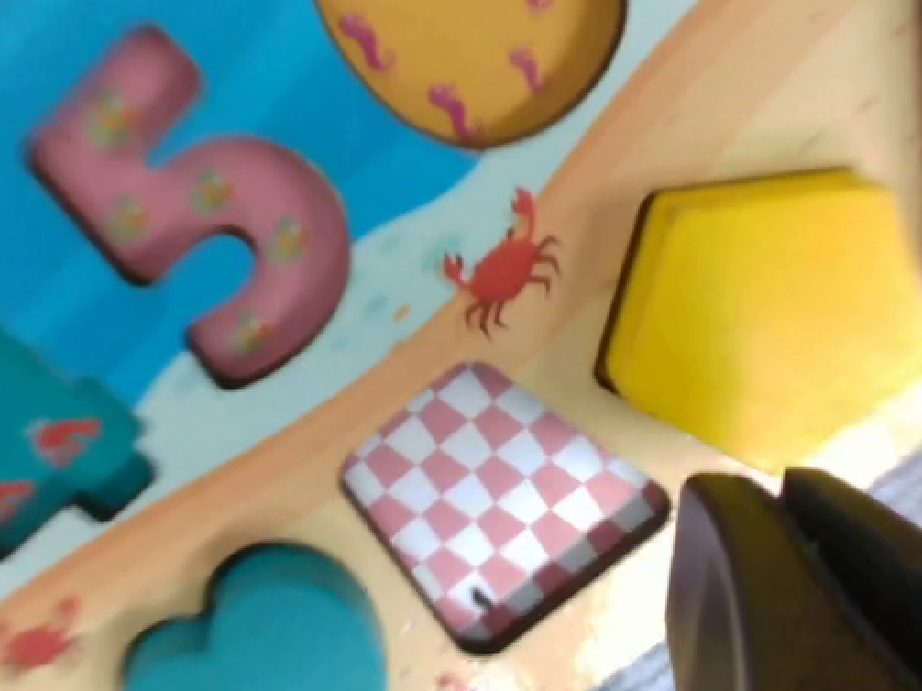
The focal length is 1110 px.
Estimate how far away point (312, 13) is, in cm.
12.0
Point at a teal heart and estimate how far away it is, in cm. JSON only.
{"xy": [288, 635], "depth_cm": 14.0}
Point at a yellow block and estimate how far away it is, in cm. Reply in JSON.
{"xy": [765, 323], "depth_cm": 12.8}
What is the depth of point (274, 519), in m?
0.143
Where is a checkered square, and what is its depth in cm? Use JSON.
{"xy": [484, 492], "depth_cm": 14.5}
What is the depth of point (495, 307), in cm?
13.2
